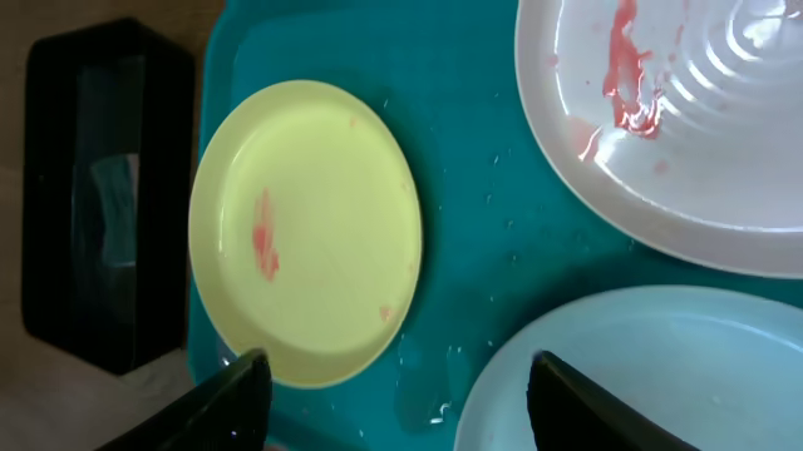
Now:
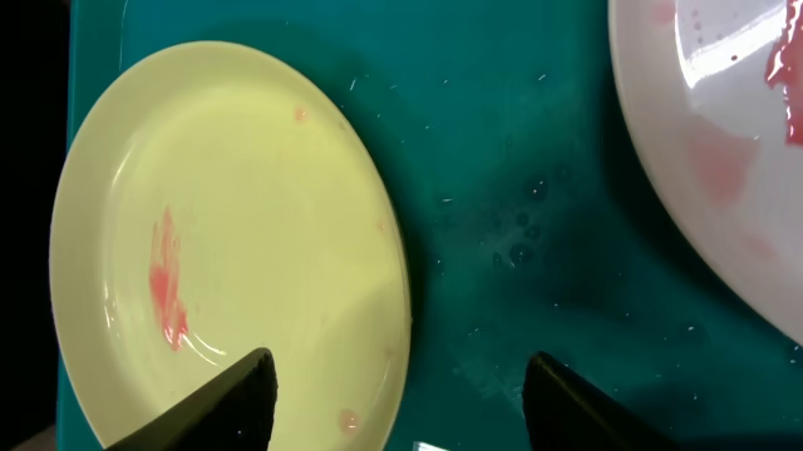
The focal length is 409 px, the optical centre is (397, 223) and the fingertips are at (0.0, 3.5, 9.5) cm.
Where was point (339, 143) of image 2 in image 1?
[377, 139]
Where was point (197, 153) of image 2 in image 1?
[287, 150]
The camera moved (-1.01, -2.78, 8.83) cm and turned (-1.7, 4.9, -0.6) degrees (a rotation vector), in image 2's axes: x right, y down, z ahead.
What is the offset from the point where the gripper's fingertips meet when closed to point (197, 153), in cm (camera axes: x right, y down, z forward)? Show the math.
In image 1: (287, 150)
Lens distortion: small
Without the rotation = (287, 150) rotated by (1.7, -4.9, 0.6) degrees = (249, 134)
Shift in x = 249 - 197 = 52 px
Pixels from centre = 249 - 397 = -148 px
Depth = (focal length * move right - pixels from centre * move ahead) / shift = (409 * (-1.01) - (-148) * 8.83) / 52 = (-413.09 - (-1306.84)) / 52 = 893.75 / 52 = 17.2 cm
Right of the camera = (x - centre x) * depth / focal length = (197 - 397) * 17.2 / 409 = -8.4 cm
Down from the camera = (y - centre y) * depth / focal length = (153 - 223) * 17.2 / 409 = -2.9 cm
Offset = (right, down, depth) - fingertips = (-8.4, -2.9, 17.2) - (0.0, 3.5, 9.5) = (-8.4, -6.4, 7.7) cm
Would the fingertips close on that exact spot? no
